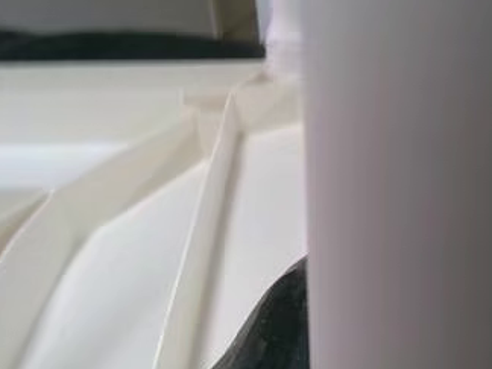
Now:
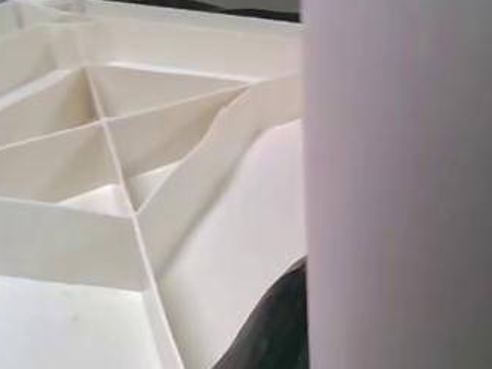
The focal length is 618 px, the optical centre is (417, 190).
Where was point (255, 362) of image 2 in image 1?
on the gripper
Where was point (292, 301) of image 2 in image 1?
on the gripper
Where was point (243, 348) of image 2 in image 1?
on the gripper
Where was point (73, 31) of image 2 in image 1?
out of view
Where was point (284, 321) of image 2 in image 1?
on the gripper
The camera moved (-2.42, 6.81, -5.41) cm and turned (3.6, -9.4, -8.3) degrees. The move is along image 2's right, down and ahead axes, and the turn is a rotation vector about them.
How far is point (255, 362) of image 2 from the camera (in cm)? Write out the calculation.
Match in image 1: it moves with the camera, so can't triangulate
Depth by eye ≈ 6.5 cm
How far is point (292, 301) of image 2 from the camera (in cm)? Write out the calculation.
Match in image 1: it moves with the camera, so can't triangulate
Depth by eye ≈ 7.2 cm
